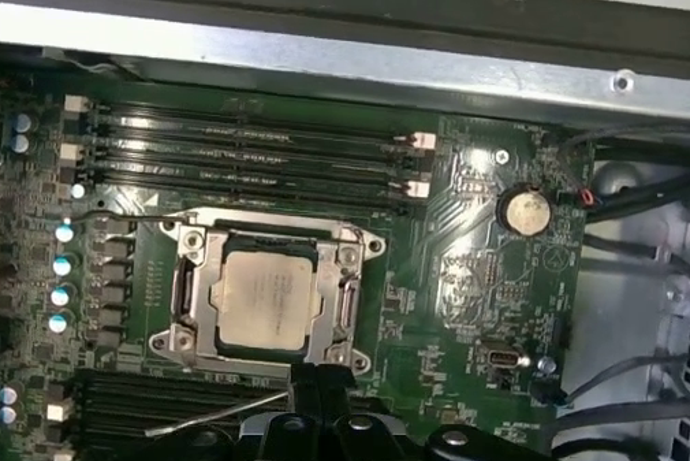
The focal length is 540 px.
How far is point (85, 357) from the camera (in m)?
0.254
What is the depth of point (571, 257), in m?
0.253
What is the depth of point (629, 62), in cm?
9.6
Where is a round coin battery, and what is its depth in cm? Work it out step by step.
Location: (521, 209)
Edge pixels: (504, 191), (543, 231)
Apparent span = √((543 − 504)² + (231 − 191)²) = 56 px
Physical span ≈ 2.5 cm
Depth = focal length × physical span / apparent span = 540 × 2.5 / 56 = 24.1 cm
